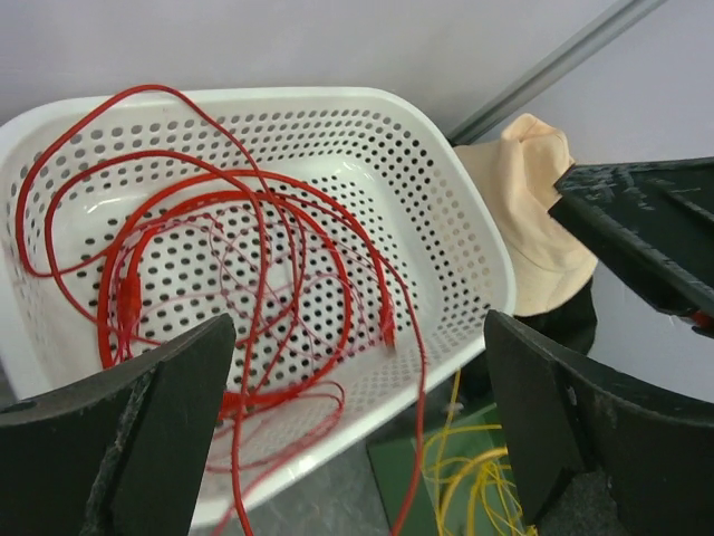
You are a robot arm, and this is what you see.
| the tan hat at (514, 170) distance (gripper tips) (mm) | 365 |
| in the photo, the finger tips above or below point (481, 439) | above |
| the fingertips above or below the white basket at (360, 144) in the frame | below |
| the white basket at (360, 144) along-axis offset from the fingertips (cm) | 28.9 |
